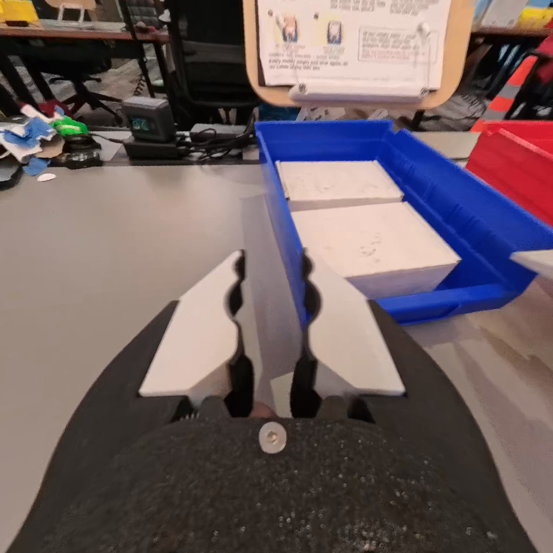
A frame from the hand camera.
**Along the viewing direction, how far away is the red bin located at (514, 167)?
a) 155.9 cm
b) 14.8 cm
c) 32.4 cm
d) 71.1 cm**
c

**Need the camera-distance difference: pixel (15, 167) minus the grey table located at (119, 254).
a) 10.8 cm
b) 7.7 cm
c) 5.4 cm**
a

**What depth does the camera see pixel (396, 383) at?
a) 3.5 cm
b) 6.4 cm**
b

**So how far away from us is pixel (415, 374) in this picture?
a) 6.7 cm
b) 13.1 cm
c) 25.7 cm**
a

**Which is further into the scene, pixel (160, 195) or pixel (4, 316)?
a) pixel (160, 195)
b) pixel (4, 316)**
a

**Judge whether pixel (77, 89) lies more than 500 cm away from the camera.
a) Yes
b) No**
b

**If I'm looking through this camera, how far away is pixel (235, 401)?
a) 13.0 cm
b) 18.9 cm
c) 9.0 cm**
b

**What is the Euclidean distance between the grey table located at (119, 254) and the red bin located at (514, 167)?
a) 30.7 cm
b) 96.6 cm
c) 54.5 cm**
c

